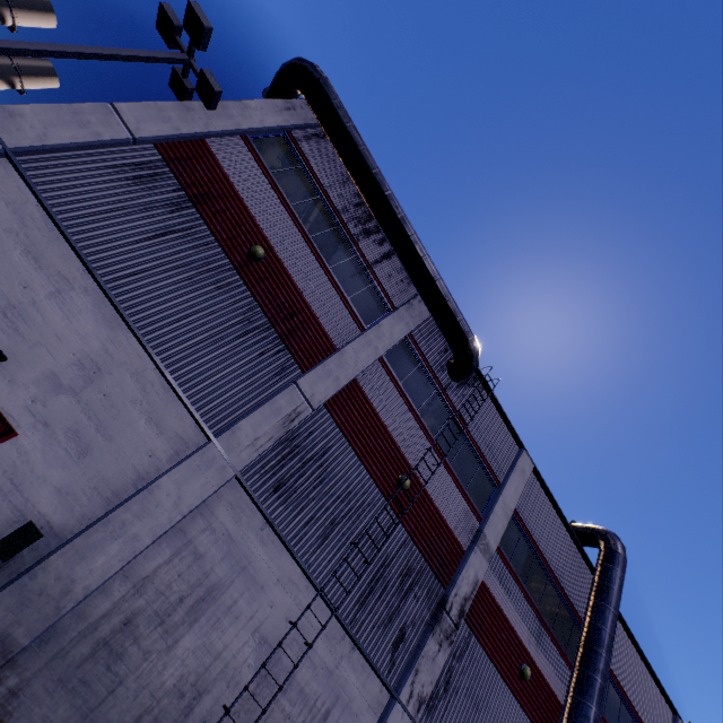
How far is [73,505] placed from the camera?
6.55 m

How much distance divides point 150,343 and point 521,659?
1531cm

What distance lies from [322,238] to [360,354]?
4.13 metres

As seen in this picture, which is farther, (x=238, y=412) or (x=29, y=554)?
(x=238, y=412)

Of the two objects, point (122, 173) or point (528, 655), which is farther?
point (528, 655)

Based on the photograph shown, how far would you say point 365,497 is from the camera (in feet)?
33.8

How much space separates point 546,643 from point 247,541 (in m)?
12.5

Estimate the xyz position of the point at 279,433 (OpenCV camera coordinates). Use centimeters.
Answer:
(-205, 179, 903)

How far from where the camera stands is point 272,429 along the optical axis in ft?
29.3

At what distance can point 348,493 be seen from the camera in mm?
10008

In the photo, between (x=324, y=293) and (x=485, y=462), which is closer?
(x=324, y=293)

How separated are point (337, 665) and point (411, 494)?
466cm

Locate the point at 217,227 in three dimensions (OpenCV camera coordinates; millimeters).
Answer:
(-3863, -3590, 9695)

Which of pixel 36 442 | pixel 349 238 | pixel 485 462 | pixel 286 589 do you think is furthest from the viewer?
pixel 485 462

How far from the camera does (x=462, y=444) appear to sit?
13.6 meters

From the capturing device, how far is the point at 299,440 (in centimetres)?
955

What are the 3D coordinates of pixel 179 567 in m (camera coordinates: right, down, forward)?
(-3.66, 4.13, 7.25)

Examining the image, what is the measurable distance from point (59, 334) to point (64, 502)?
3.15 meters

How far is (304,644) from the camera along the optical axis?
8297mm

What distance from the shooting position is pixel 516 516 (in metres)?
14.3

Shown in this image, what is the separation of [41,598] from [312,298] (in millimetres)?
8544

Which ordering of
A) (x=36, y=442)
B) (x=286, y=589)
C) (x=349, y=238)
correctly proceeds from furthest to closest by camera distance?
(x=349, y=238)
(x=286, y=589)
(x=36, y=442)

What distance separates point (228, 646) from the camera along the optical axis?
292 inches
